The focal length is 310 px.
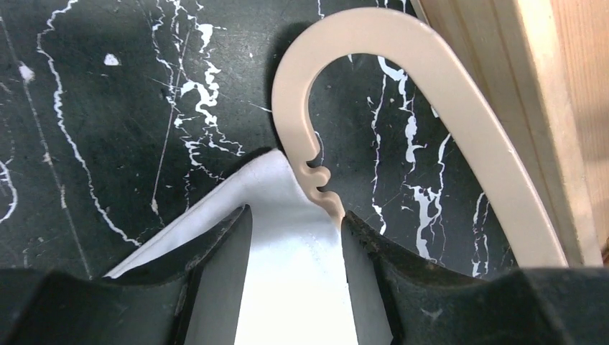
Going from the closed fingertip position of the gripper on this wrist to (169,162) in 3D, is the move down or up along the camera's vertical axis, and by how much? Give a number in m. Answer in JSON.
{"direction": "up", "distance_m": 0.023}

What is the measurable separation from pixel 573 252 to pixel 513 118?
122 mm

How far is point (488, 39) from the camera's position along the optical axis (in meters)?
0.137

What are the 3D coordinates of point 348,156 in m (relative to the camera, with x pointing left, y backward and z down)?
(-0.027, -0.170, -0.011)

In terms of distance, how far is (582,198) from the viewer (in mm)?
179

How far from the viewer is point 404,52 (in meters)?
0.110

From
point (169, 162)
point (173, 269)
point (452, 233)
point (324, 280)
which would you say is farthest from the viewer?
point (452, 233)

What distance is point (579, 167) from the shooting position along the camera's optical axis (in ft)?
0.548

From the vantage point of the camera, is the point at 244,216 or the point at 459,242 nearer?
the point at 244,216

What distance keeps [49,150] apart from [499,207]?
17.4 centimetres

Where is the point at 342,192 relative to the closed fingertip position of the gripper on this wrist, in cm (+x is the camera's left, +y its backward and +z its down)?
(-2.7, -2.6, -0.8)

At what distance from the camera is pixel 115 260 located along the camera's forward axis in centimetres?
13.8

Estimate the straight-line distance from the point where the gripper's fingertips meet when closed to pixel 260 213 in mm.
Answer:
18

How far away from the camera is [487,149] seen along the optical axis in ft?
0.367

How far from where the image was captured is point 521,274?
33mm

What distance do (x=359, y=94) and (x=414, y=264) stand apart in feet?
0.338

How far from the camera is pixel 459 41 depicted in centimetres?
15.1

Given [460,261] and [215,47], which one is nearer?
[215,47]

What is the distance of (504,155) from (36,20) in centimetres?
16.8

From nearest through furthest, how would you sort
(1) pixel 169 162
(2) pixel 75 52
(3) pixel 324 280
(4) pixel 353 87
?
(2) pixel 75 52, (1) pixel 169 162, (4) pixel 353 87, (3) pixel 324 280

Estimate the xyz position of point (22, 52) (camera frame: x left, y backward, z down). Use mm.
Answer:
(94, -104, -42)

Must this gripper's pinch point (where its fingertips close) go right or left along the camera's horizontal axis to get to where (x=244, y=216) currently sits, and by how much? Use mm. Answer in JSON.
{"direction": "left", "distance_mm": 20}

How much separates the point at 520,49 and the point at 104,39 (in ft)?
0.541

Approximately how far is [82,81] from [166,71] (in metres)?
0.029

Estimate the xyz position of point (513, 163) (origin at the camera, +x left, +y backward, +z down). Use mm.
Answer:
(-77, -110, -4)

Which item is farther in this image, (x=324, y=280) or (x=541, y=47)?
(x=324, y=280)

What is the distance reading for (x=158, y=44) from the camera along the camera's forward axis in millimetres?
119
